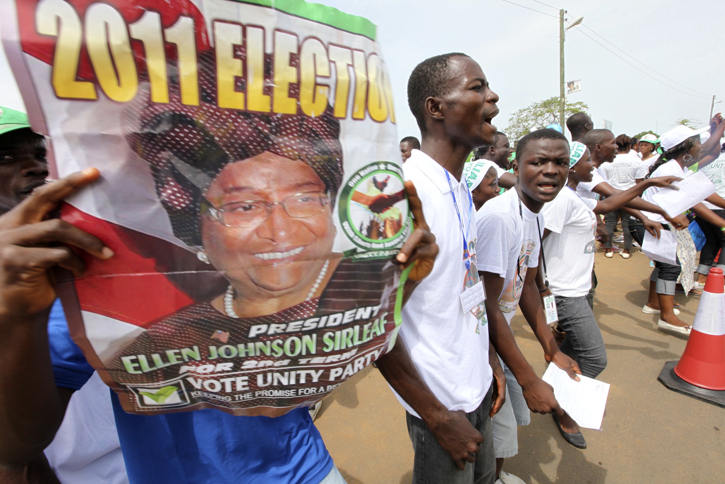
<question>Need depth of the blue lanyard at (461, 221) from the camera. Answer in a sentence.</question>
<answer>From the lens, the blue lanyard at (461, 221) is about 43.3 in away.</answer>
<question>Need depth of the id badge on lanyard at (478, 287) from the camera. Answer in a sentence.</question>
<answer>From the lens, the id badge on lanyard at (478, 287) is about 44.0 in away.</answer>
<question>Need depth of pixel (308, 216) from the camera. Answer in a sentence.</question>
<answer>From the lens, pixel (308, 216) is about 25.1 in away.</answer>
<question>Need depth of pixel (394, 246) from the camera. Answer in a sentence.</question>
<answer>From the lens, pixel (394, 246) is about 28.9 in away.</answer>
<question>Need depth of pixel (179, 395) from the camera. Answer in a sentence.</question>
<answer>From the lens, pixel (179, 395) is about 26.9 in away.</answer>
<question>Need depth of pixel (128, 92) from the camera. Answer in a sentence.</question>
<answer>From the lens, pixel (128, 92) is about 21.2 in away.</answer>
